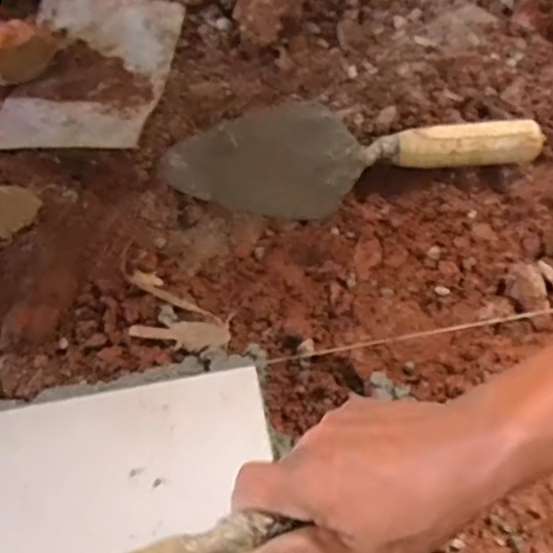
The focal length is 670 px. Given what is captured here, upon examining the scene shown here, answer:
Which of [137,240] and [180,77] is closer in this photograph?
[137,240]

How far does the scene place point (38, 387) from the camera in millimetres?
466

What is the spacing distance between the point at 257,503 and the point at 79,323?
0.239 meters

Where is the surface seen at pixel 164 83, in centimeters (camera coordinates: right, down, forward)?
(-10.1, -17.3, 60.2)

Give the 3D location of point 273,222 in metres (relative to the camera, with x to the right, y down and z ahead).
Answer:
(-0.003, -0.044, 0.545)

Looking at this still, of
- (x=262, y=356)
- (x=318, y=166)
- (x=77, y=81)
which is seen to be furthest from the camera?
(x=77, y=81)

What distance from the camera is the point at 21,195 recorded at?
1.700 ft

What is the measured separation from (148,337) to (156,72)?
10.14 inches

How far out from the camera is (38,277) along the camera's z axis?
515 mm

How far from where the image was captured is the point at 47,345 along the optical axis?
1.588 ft

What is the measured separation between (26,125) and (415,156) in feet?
1.066

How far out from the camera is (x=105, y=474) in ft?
1.382

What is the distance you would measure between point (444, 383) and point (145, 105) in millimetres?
338

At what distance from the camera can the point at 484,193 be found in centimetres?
55.2

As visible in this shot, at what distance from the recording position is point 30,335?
1.547 feet

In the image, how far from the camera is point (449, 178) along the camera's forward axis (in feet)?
1.833

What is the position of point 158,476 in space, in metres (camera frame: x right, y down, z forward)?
(-0.075, 0.127, 0.424)

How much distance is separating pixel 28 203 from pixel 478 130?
0.358 meters

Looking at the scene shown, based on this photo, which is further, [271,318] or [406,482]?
[271,318]

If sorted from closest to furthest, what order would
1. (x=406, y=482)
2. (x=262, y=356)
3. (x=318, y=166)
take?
(x=406, y=482) → (x=262, y=356) → (x=318, y=166)

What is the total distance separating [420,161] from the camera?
0.538 m

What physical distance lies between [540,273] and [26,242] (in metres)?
0.399

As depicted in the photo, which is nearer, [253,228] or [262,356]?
[262,356]
